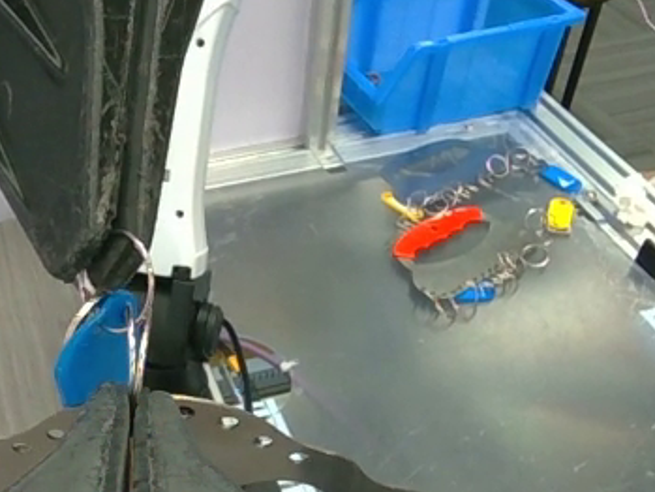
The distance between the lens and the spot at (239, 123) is 88.9 cm.
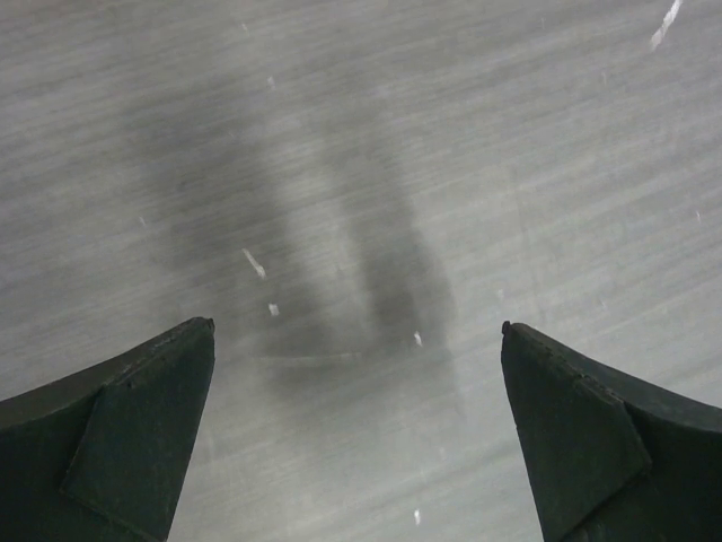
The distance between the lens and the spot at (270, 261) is 17.7 cm.
